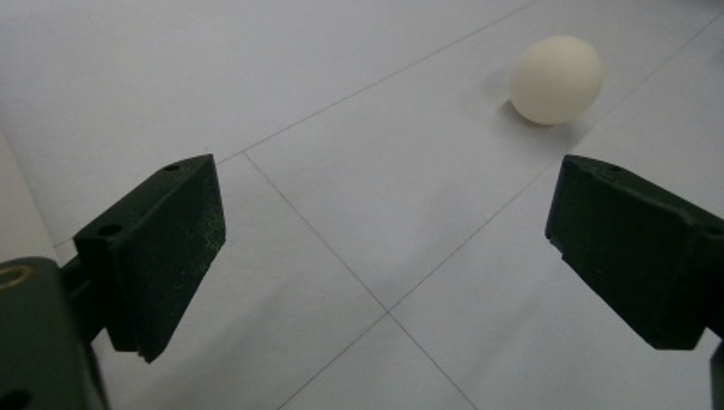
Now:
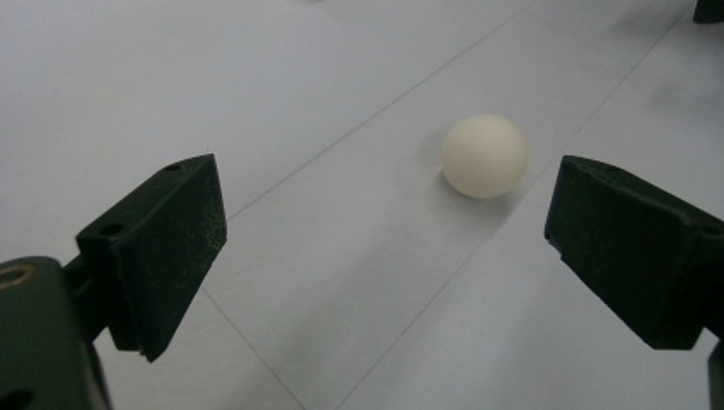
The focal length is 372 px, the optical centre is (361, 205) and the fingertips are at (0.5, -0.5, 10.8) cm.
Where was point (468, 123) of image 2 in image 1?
[543, 44]
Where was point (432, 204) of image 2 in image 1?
[497, 131]
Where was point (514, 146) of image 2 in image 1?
[589, 68]
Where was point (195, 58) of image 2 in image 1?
out of view
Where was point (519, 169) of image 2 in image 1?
[594, 93]
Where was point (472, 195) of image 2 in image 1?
[540, 122]
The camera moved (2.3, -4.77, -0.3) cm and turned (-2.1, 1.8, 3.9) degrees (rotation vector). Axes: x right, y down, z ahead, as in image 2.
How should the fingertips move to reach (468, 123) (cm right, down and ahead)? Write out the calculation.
In image 1: (543, 44)
Lens distortion: small
Corrected for the turn = (543, 44) rotated by (2.1, -1.8, -3.9) degrees = (520, 18)
Parallax in y = 18 - 123 = -105 px
Pixels from centre = 18 - 205 = -187 px
Depth = (focal length * move down - pixels from centre * move ahead) / parallax = (372 * (-4.77) - (-187) * (-0.3)) / (-105) = (-1774.44 - 56.1) / (-105) = -1830.54 / (-105) = 17.4 cm
Right of the camera = (x - centre x) * depth / focal length = (468 - 361) * 17.4 / 372 = 5.0 cm
Down from the camera = (y - centre y) * depth / focal length = (123 - 205) * 17.4 / 372 = -3.8 cm
From the fingertips = (right, down, depth) - fingertips = (5.0, -3.8, 17.4) - (0.5, -0.5, 10.8) = (4.5, -3.3, 6.6) cm
Is that point where the fingertips would close? no
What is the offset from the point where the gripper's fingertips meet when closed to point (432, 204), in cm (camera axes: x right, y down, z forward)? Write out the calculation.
In image 1: (497, 131)
Lens distortion: small
Corrected for the turn = (497, 131) rotated by (2.1, -1.8, -3.9) degrees = (479, 109)
Parallax in y = 109 - 204 = -95 px
Pixels from centre = 109 - 205 = -96 px
Depth = (focal length * move down - pixels from centre * move ahead) / parallax = (372 * (-4.77) - (-96) * (-0.3)) / (-95) = (-1774.44 - 28.8) / (-95) = -1803.24 / (-95) = 19.0 cm
Right of the camera = (x - centre x) * depth / focal length = (432 - 361) * 19.0 / 372 = 3.6 cm
Down from the camera = (y - centre y) * depth / focal length = (204 - 205) * 19.0 / 372 = -0.1 cm
From the fingertips = (right, down, depth) - fingertips = (3.6, -0.1, 19.0) - (0.5, -0.5, 10.8) = (3.1, 0.4, 8.2) cm
Is that point where the fingertips would close? no
